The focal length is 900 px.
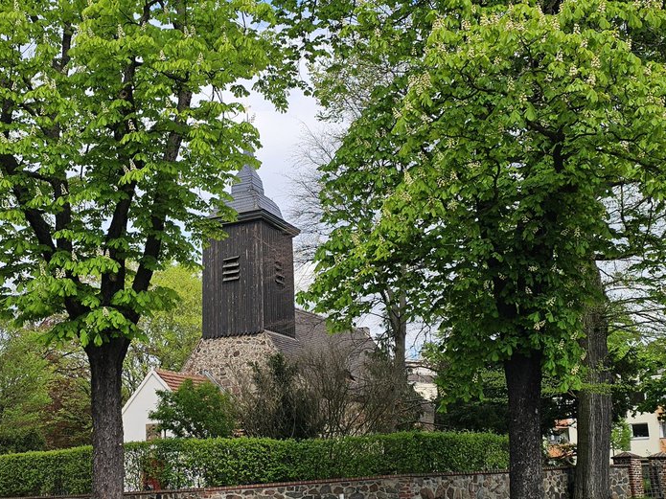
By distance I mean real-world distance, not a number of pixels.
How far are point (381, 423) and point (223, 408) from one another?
155 inches

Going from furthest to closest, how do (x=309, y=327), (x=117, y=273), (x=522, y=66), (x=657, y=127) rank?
(x=309, y=327) > (x=117, y=273) > (x=522, y=66) > (x=657, y=127)

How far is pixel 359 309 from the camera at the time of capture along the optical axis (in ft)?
44.1

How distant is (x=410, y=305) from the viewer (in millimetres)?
13992

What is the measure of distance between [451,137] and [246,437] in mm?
10841

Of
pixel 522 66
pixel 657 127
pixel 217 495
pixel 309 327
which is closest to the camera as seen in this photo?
pixel 657 127

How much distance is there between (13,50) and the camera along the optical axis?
44.0ft

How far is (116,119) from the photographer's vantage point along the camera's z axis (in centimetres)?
1294

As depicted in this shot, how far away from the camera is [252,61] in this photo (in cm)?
1429

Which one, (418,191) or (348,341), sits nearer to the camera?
(418,191)

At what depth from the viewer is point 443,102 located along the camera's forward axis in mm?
11526

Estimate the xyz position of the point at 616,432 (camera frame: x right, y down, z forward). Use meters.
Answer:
(15.99, 10.32, 50.22)

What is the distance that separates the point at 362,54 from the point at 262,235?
1836cm

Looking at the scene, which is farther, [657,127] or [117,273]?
[117,273]

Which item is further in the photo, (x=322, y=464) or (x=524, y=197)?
(x=322, y=464)

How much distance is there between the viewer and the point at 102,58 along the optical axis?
43.0 feet

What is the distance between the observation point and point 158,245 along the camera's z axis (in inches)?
588

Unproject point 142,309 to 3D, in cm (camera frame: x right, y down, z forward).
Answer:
(-290, 92, 1371)

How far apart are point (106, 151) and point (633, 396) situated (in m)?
23.9

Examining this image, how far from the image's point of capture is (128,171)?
13.1m

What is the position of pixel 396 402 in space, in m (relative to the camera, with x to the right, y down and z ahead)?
(1.58, 3.84, 22.42)

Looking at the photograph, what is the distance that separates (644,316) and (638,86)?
29.4ft

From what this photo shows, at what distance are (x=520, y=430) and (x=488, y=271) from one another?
99.8 inches
